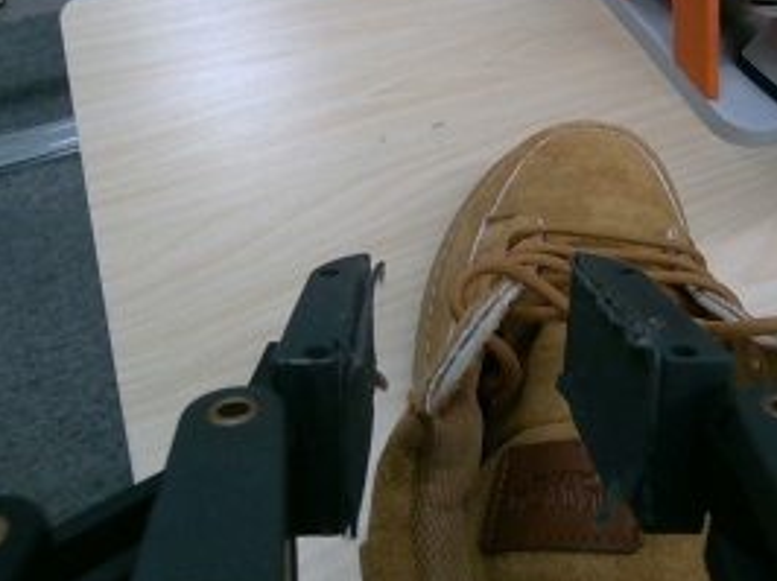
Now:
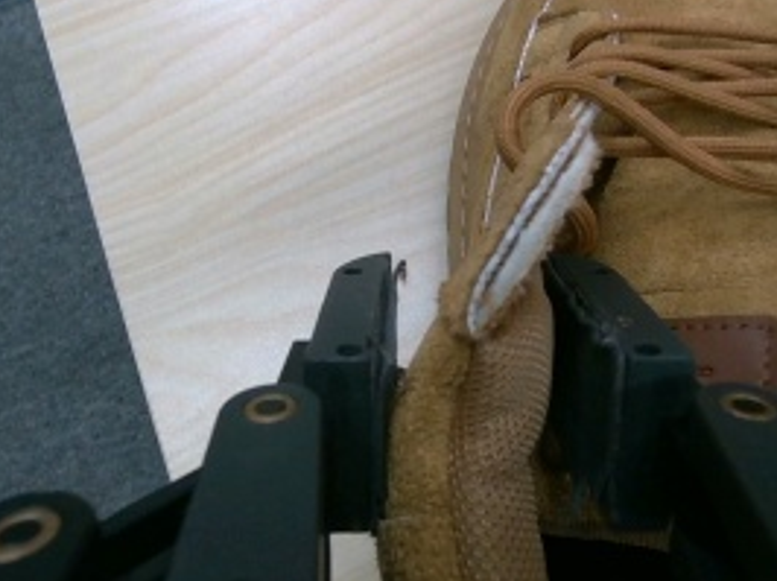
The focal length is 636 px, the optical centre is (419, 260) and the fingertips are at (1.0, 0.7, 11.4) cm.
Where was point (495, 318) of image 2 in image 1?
[442, 403]
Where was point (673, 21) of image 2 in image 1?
[581, 227]
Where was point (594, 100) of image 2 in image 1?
[519, 280]
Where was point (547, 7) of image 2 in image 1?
[494, 211]
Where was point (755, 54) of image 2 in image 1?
[637, 253]
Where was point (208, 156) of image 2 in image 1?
[216, 311]
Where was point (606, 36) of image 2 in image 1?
[532, 236]
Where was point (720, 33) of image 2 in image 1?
[613, 238]
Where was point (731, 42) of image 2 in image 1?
[622, 244]
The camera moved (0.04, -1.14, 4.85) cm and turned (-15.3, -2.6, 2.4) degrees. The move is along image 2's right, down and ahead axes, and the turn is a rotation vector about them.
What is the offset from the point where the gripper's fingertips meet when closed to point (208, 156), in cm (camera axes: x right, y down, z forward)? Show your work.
Match in image 1: (216, 311)
Lens distortion: small
With the camera's turn undone = (216, 311) rotated by (15.3, 2.6, -2.4) degrees = (244, 148)
Shift in x = 244 - 208 = 36 px
Pixels from centre = 244 - 419 = -175 px
Depth = (focal length · move right - pixels from centre · move ahead) / shift = (636 · 0.04 - (-175) · 4.85) / 36 = (25.44 - (-848.75)) / 36 = 874.19 / 36 = 24.3 cm
Right of the camera = (x - centre x) · depth / focal length = (208 - 419) · 24.3 / 636 = -8.1 cm
Down from the camera = (y - centre y) · depth / focal length = (156 - 260) · 24.3 / 636 = -4.0 cm
From the fingertips = (right, down, depth) - fingertips = (-8.1, -4.0, 24.3) - (1.0, 0.7, 11.4) = (-9.1, -4.7, 12.9) cm
Is that point where the fingertips would close? no
